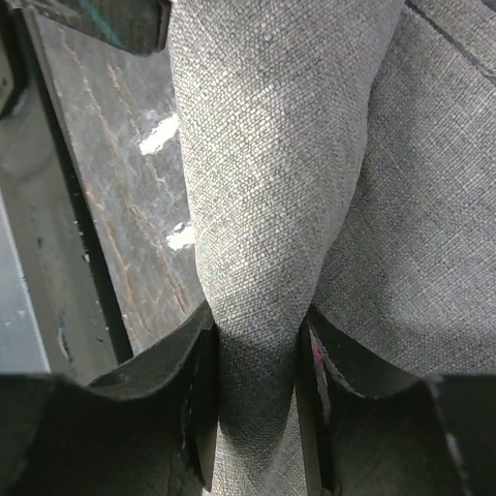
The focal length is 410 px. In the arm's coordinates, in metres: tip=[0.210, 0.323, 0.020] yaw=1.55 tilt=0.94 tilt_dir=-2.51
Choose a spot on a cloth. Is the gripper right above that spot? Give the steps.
Cloth: pixel (415, 119)
Going straight down, the gripper lands at: (279, 297)
Error right in the picture ≈ 0.051 m
Error up in the picture ≈ 0.063 m
Picture right, in the arm's axes = (cos(yaw), sin(yaw)) = (cos(1.55), sin(1.55)) = (0.021, 1.000)
Picture up, in the arm's axes = (-sin(yaw), cos(yaw)) = (-1.000, 0.021)
Move = error right × picture right + error up × picture up = 0.051 × (0.021, 1.000) + 0.063 × (-1.000, 0.021) = (-0.062, 0.052) m
Target = tip + move = (0.210, 0.323) + (-0.062, 0.052) = (0.148, 0.375) m
Length of the move = √((-0.062)² + 0.052²) = 0.081 m
Lined up (within 0.02 m)? 0.081 ≥ 0.02, so no
